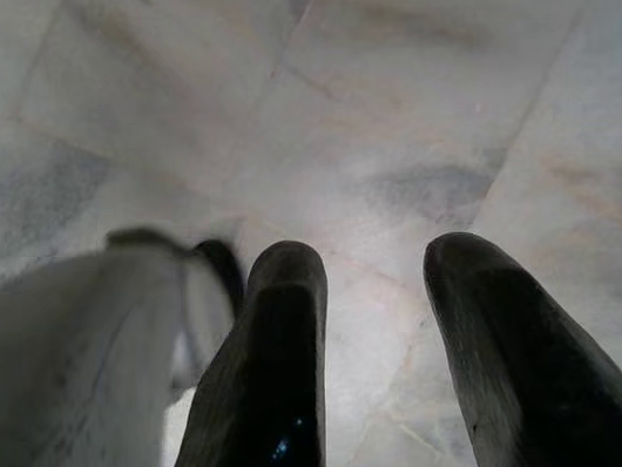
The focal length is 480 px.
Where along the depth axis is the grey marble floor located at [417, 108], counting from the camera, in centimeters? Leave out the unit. 62.3
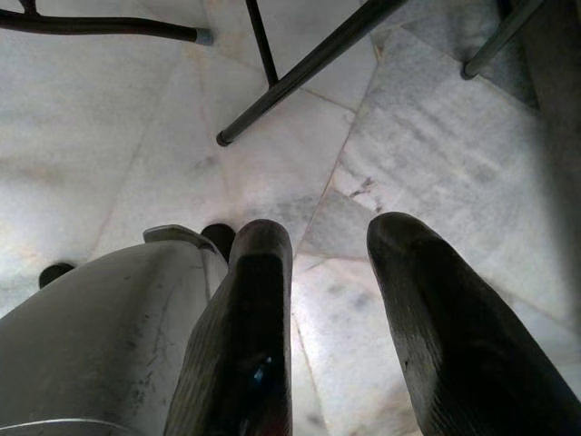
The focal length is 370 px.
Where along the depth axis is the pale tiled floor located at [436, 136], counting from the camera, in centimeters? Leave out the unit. 63.5
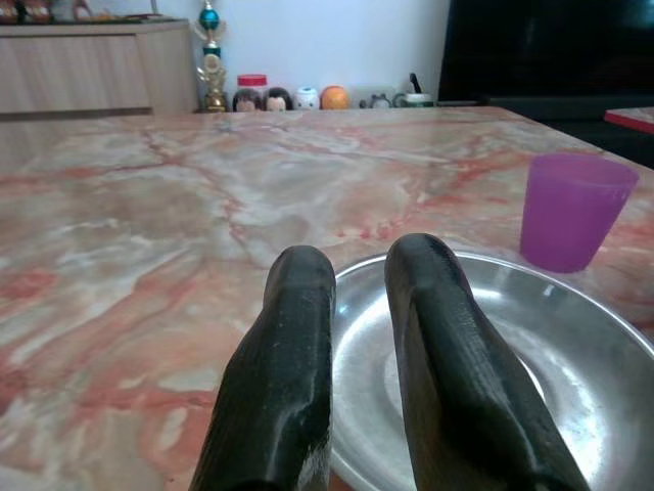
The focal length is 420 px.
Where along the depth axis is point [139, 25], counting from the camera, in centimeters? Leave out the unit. 88.4
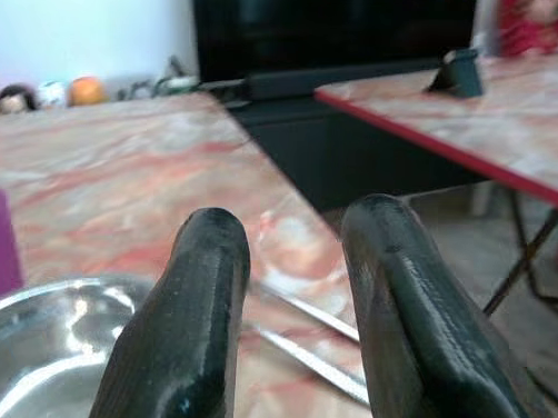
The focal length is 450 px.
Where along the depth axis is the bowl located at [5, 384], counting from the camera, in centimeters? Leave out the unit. 23.6
